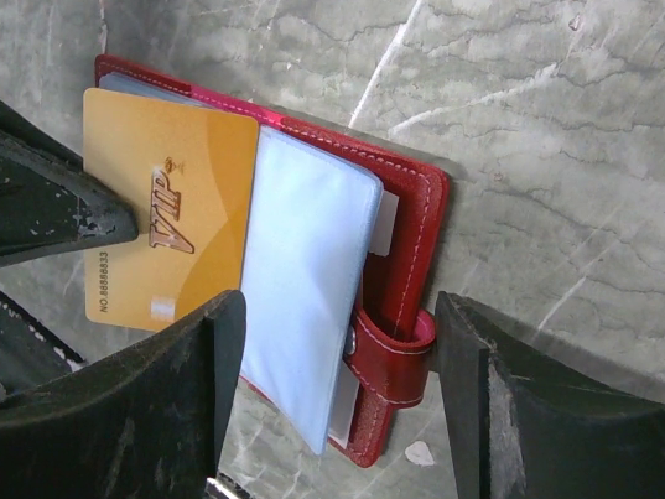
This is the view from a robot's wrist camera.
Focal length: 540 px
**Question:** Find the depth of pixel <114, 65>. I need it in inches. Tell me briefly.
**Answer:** Pixel <114, 65> is at a depth of 8.4 inches.

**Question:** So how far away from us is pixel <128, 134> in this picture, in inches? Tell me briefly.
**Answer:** From where the picture was taken, pixel <128, 134> is about 6.8 inches away.

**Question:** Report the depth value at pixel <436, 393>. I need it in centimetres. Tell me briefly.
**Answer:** From the lens, pixel <436, 393> is about 16.2 centimetres away.

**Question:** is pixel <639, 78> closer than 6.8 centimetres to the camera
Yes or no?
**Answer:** No

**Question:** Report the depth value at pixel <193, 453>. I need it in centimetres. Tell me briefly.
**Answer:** The z-distance from the camera to pixel <193, 453> is 10.8 centimetres.

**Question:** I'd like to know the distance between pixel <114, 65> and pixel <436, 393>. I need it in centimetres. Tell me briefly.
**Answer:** Measured point to point, pixel <114, 65> and pixel <436, 393> are 17.2 centimetres apart.

